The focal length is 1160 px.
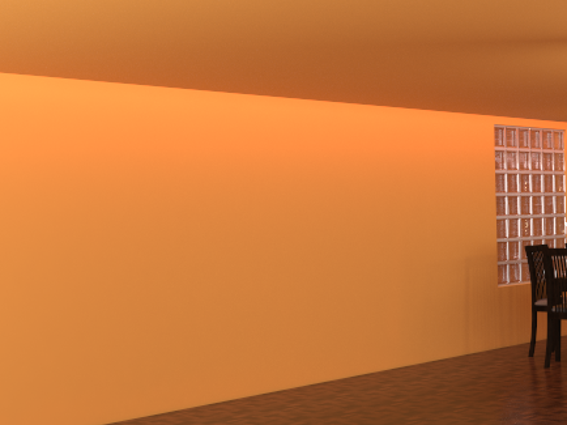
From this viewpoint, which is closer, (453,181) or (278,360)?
(278,360)

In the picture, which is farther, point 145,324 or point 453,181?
point 453,181

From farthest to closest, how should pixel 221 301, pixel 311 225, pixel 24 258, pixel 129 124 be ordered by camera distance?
1. pixel 311 225
2. pixel 221 301
3. pixel 129 124
4. pixel 24 258

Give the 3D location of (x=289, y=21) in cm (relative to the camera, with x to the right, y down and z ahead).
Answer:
(2, -65, 402)

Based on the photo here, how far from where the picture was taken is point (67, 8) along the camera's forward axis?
371 cm

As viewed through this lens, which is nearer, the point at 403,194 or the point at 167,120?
the point at 167,120

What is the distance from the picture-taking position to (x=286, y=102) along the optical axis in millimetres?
7137

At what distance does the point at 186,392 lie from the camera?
6.48m

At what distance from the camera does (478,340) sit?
858 centimetres

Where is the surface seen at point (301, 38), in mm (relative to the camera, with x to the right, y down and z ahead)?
(69, -651, 4401)

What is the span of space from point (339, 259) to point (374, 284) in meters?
0.40

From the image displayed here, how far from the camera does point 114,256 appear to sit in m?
6.15

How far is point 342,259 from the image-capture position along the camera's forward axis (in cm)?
748

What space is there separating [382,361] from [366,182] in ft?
3.97

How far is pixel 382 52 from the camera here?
15.8 feet

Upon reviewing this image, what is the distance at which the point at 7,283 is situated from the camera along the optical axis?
5.68 metres

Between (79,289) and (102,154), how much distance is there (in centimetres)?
71

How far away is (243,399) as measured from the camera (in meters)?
6.72

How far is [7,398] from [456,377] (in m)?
2.93

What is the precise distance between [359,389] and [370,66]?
95.8 inches

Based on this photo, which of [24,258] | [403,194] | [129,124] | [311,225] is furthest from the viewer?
[403,194]

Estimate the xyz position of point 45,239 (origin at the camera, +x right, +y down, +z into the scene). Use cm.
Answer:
(-118, 14, 585)

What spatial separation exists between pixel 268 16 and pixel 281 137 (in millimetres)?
3190
